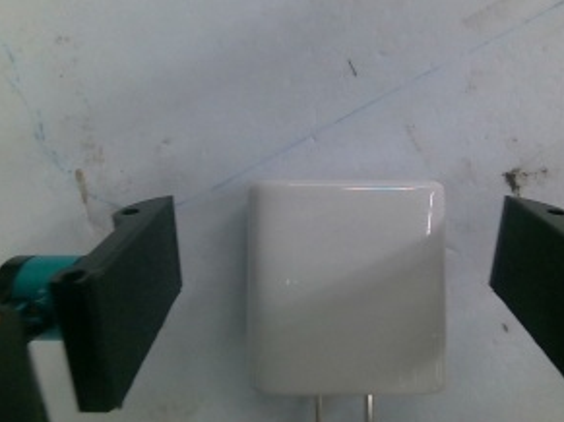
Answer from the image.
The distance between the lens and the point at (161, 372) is twelve centimetres.
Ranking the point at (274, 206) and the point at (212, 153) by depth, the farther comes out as the point at (212, 153).
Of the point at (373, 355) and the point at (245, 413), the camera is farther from the point at (245, 413).
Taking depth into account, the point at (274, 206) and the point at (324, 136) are three centimetres apart.
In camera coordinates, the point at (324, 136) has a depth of twelve centimetres.
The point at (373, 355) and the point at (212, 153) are seven centimetres apart.
